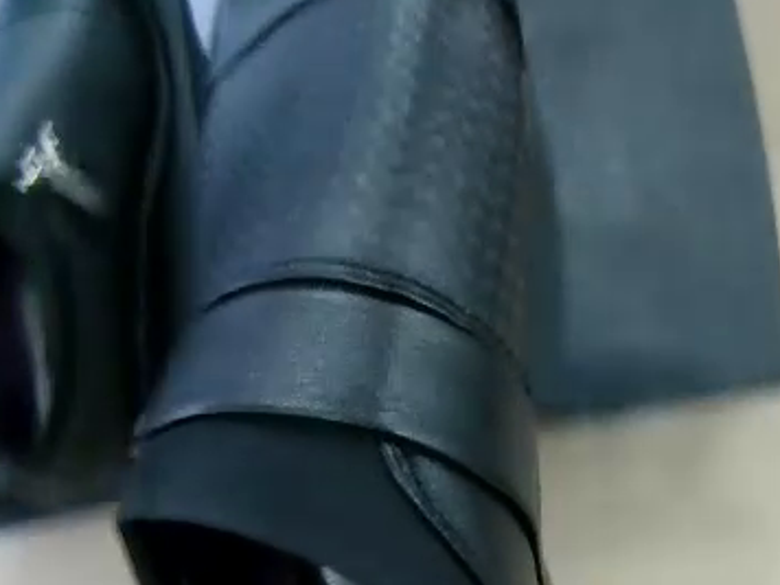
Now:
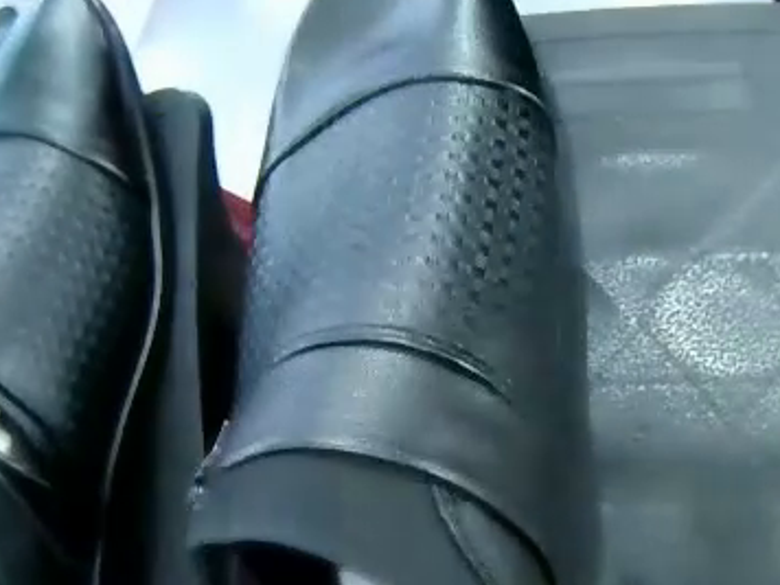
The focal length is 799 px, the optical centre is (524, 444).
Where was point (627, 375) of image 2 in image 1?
hidden
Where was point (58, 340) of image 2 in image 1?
[104, 135]
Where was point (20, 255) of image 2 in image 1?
[71, 82]
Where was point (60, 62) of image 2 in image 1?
out of view
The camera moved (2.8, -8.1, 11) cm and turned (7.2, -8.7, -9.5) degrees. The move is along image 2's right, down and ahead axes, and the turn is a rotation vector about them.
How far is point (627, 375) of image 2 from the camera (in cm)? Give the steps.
Same point in image 1: hidden, so can't triangulate
Depth by eye: about 21.0 cm
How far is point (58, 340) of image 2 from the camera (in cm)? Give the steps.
Same point in image 1: (104, 135)
Lens distortion: too large to triangulate
Depth by eye: about 19.9 cm
